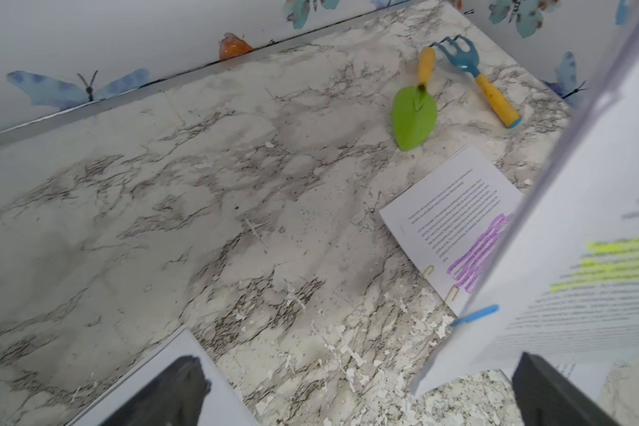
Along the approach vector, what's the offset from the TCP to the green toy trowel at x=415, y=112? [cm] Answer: roughly 41.0 centimeters
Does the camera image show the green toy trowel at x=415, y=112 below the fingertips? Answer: no
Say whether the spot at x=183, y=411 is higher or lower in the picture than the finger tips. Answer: lower
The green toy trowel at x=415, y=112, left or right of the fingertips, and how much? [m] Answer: 0.095 meters to the right
